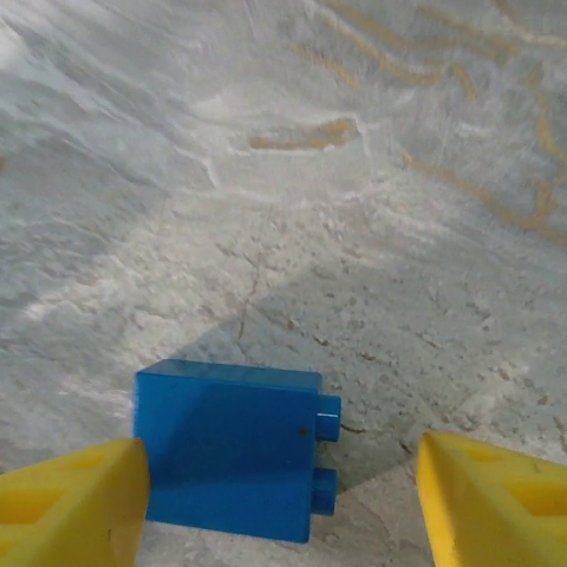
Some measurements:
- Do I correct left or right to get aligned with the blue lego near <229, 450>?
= left
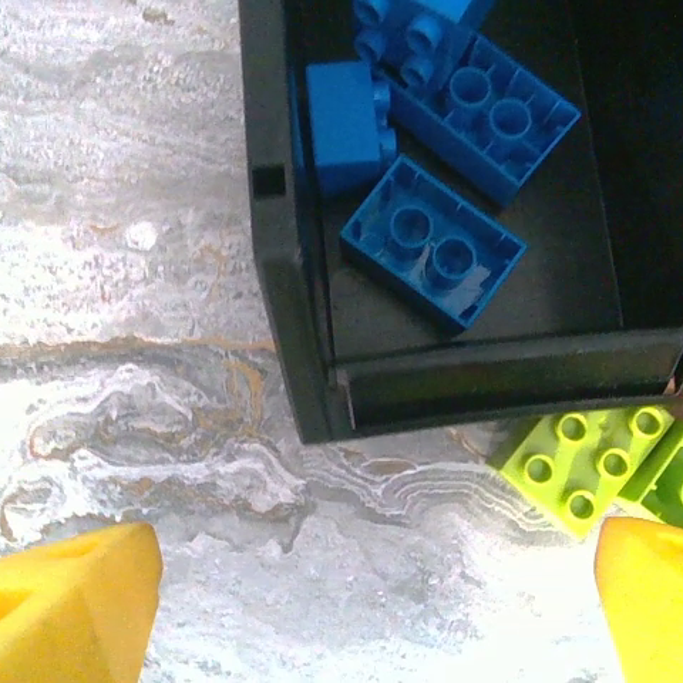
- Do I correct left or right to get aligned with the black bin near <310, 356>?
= left
